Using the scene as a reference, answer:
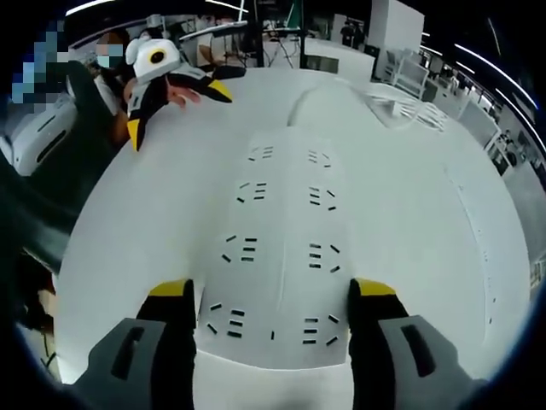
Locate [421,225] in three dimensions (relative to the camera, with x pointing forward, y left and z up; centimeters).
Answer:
(14.6, -16.5, -2.2)

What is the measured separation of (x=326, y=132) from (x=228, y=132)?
13.9cm

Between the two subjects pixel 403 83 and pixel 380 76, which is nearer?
pixel 403 83

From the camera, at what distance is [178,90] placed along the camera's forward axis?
0.843ft

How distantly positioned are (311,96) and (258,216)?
31.5 cm

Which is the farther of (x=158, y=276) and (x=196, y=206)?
(x=196, y=206)

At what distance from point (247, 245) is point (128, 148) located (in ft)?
0.967

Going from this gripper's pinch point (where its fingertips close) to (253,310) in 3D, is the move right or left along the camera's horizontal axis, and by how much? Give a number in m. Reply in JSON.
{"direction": "left", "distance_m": 0.020}

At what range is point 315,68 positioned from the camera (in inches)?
58.40

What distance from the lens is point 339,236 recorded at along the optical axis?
114 mm

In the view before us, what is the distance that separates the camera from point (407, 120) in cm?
27.6

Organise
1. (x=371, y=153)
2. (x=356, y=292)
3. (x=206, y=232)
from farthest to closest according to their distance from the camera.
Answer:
(x=371, y=153) > (x=206, y=232) > (x=356, y=292)

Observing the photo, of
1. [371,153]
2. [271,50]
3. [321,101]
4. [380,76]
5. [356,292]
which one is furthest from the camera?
[380,76]

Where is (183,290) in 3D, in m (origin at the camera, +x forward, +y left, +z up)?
(0.085, 0.049, -0.048)

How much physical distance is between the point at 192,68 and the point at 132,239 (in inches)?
11.43

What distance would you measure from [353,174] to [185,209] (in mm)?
181

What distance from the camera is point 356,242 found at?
0.141 metres

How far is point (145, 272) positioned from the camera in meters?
0.124

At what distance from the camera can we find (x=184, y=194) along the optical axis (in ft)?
0.566

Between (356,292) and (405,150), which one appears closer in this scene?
(356,292)

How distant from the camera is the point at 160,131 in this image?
25.3 centimetres

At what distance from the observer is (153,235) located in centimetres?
14.5

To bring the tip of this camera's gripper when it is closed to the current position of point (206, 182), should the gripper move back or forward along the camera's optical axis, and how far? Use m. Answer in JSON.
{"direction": "forward", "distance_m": 0.054}

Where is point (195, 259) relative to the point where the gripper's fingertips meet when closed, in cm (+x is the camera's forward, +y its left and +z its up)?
(0.6, 7.2, 1.1)

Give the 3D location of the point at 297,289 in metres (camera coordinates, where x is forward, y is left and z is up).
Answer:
(0.091, -0.015, -0.046)

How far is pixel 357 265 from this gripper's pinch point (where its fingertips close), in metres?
0.059

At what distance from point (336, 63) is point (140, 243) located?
2.118 metres
